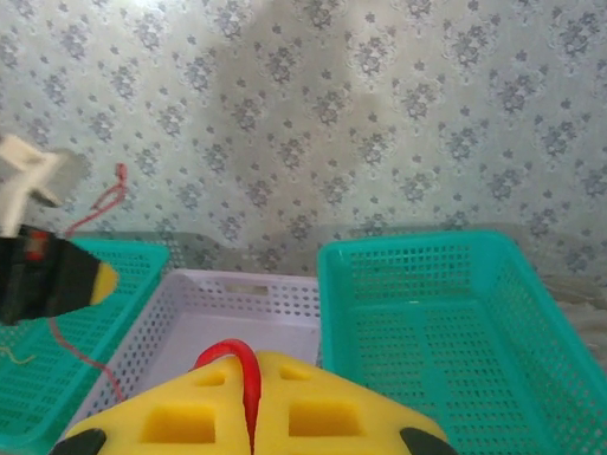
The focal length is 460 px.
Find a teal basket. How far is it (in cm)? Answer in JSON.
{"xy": [443, 322], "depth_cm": 64.7}
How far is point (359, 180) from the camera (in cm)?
67.7
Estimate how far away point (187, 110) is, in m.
0.68
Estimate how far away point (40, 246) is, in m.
0.32
